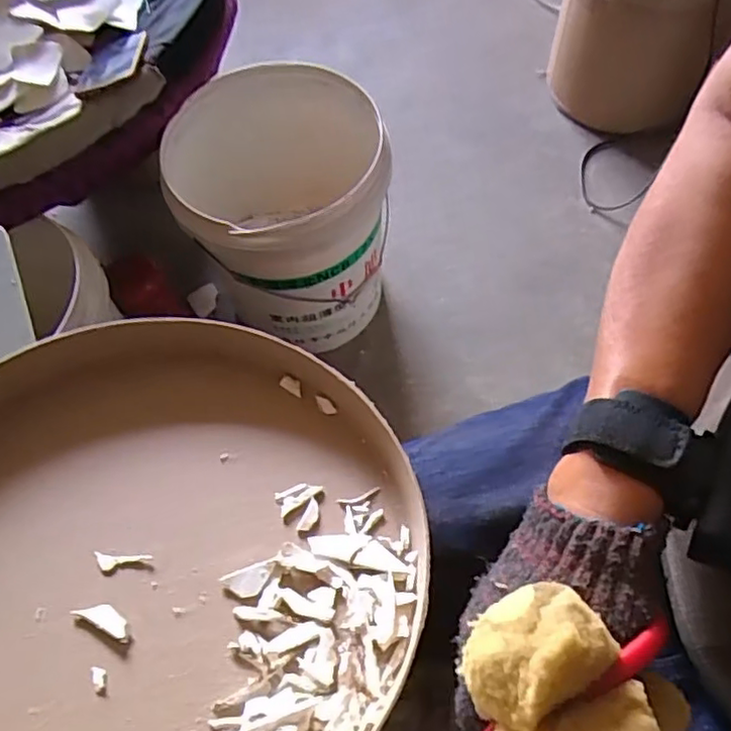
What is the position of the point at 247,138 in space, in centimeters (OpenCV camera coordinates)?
(-17.3, -33.3, 94.0)

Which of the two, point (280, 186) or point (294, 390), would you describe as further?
point (280, 186)

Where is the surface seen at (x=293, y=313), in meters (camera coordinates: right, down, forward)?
(-0.104, -0.075, 0.925)

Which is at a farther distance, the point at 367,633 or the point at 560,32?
the point at 560,32

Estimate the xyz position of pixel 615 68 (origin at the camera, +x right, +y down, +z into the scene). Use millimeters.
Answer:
(400, -475, 1024)

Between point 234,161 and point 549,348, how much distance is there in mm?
565

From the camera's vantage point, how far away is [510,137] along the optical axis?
120.2 centimetres

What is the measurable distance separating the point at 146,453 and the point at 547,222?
0.867 metres

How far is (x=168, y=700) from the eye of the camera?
331mm

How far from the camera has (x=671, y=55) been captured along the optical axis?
990mm

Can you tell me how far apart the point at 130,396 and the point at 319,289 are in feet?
1.568

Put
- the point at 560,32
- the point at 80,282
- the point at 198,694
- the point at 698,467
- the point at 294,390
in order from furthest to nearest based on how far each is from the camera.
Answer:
1. the point at 560,32
2. the point at 80,282
3. the point at 294,390
4. the point at 198,694
5. the point at 698,467

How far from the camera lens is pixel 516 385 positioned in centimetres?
100.0

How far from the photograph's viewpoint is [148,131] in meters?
0.809

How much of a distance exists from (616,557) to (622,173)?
980mm

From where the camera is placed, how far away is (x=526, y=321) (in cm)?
103.7

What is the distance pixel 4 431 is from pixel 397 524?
9.89 inches

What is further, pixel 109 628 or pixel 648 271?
pixel 109 628

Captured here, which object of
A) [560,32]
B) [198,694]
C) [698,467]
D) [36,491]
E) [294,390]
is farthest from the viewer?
[560,32]

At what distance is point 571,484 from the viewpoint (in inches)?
11.55

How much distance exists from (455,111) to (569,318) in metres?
0.476

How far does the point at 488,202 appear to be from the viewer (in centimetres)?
112.5

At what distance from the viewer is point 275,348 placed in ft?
1.453
